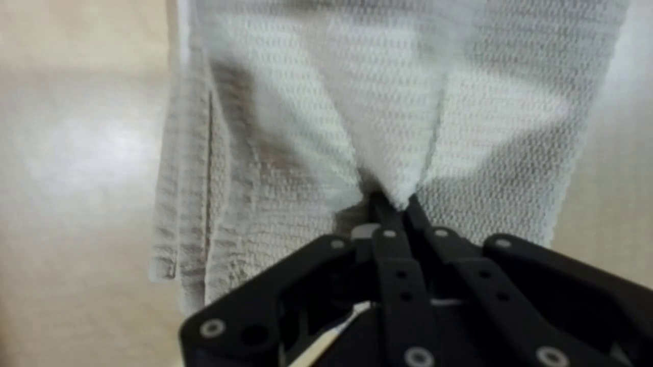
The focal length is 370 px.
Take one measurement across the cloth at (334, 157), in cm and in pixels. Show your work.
Actual size ≈ 17.5 cm
Edges: (161, 157), (574, 157)
Size in the image = 574 − 161 = 413 px
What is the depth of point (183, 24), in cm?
14.4
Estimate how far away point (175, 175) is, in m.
0.160
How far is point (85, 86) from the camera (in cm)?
16.0
